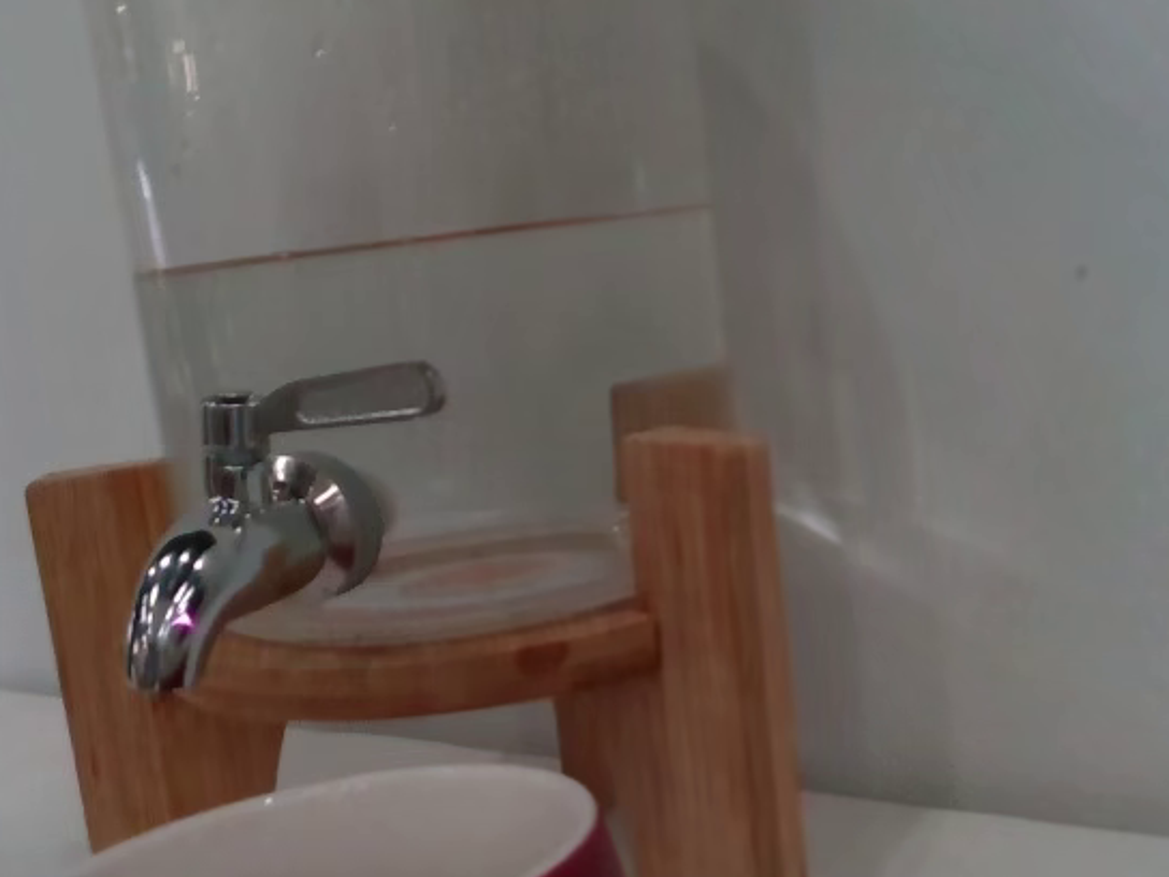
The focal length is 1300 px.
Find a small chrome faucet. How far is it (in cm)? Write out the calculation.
Location: (284, 516)
Opposite edges: (210, 495), (372, 565)
Size in the image = √((372 - 210)² + (565 - 495)²) = 176 px
Physical size ≈ 3.9 cm
Depth = focal length · physical size / size in the image = 1300 · 3.9 / 176 = 28.8 cm
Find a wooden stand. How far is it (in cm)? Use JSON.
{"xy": [667, 682], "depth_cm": 28.7}
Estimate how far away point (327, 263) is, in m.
0.28
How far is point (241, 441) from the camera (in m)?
0.26
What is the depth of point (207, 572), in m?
0.25
